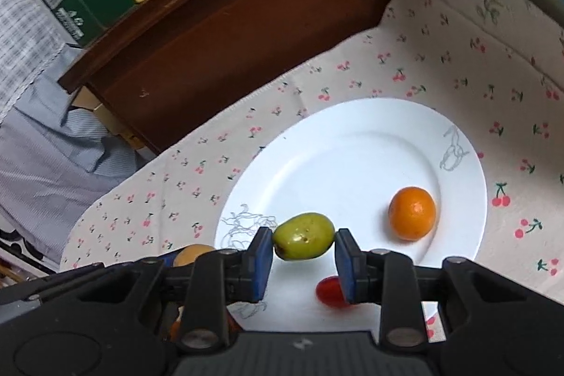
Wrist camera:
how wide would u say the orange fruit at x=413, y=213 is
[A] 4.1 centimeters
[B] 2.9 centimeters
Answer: [B]
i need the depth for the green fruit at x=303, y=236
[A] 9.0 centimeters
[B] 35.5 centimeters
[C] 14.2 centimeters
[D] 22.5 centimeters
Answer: [C]
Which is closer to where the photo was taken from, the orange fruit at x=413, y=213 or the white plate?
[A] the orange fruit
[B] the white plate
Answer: [A]
